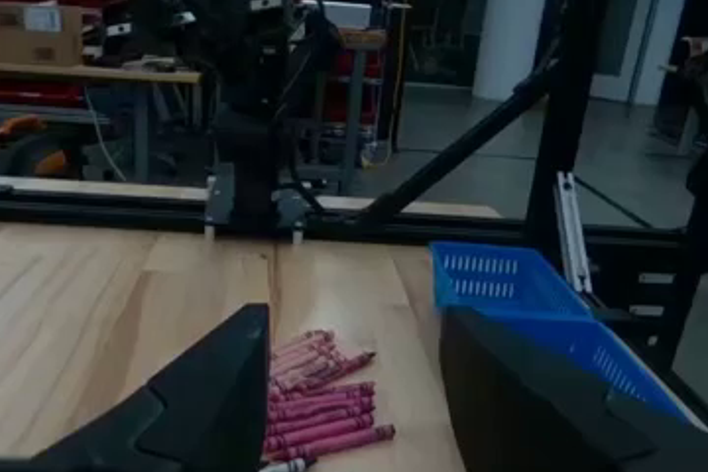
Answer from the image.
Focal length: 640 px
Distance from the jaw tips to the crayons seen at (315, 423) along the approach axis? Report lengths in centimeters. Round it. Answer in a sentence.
The forward distance from the fingertips along the approach axis to the crayons seen at (315, 423) is 27 cm.
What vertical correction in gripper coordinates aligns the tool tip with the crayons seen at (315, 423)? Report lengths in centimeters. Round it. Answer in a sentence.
The gripper's vertical error to the crayons seen at (315, 423), expressed in its own frame, is 22 cm down.
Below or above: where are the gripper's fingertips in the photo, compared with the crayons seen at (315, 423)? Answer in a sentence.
In the photo, the gripper's fingertips are above the crayons seen at (315, 423).
